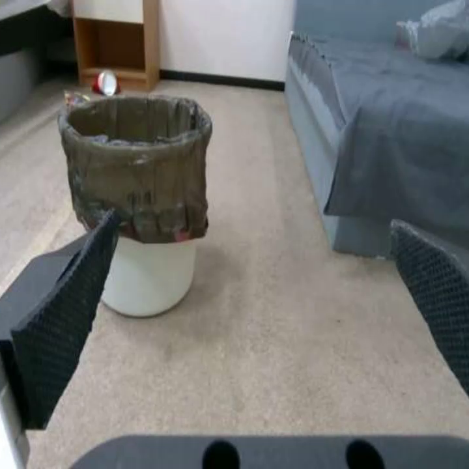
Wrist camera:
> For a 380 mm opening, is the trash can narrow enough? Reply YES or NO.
YES
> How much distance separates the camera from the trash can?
approximately 454 mm
